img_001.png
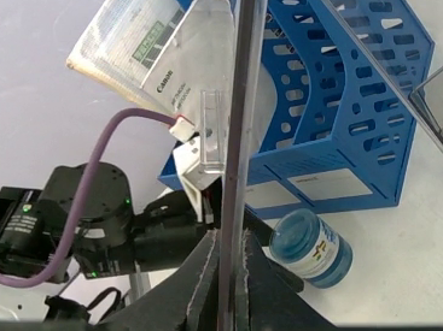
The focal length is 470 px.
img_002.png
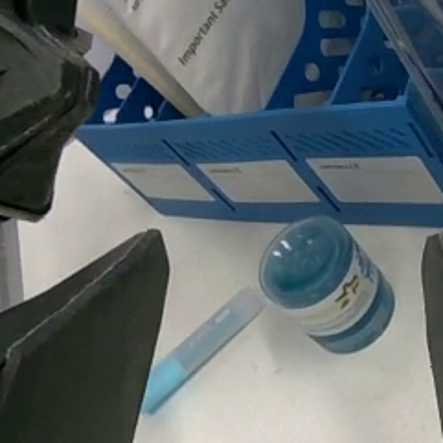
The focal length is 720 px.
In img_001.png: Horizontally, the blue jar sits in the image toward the right.
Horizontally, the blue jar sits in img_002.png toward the right.
